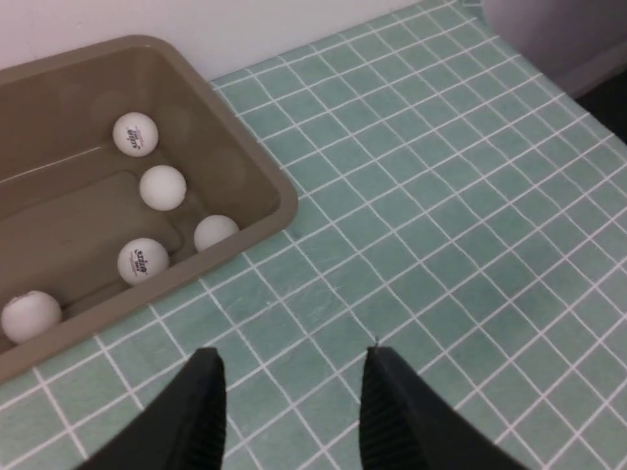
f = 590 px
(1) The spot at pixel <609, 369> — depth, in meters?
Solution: Seen from the camera, the spot at pixel <609, 369> lies at a depth of 0.560m.
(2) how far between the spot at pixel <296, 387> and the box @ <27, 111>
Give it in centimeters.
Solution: A string stretched from the spot at pixel <296, 387> to the box @ <27, 111> would measure 30.5cm.
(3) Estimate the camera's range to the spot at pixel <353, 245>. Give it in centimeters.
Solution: Relative to the camera, the spot at pixel <353, 245> sits at a depth of 56.2cm.
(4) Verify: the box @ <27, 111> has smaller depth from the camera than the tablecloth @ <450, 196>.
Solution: Yes.
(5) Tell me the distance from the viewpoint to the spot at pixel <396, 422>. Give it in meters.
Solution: The spot at pixel <396, 422> is at a depth of 0.092m.
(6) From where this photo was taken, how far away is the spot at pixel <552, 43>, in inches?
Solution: In this image, the depth of the spot at pixel <552, 43> is roughly 51.6in.
